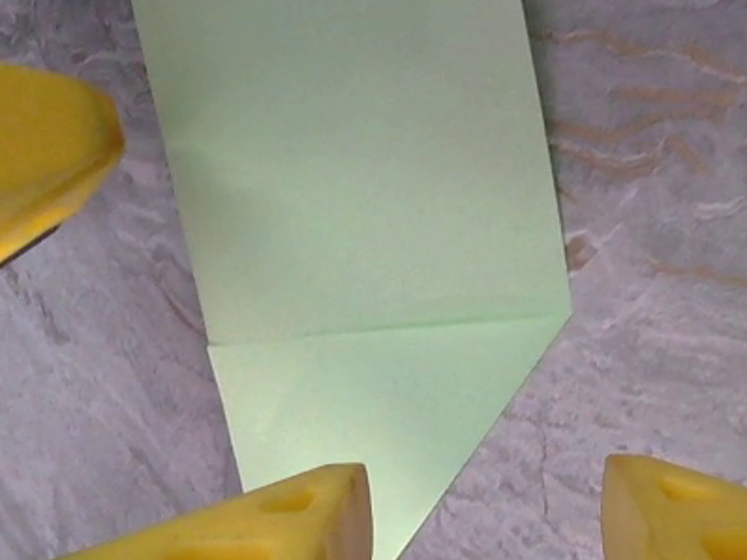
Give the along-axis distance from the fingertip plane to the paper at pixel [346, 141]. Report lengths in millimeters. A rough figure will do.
around 91 millimetres

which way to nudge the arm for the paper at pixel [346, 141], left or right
left

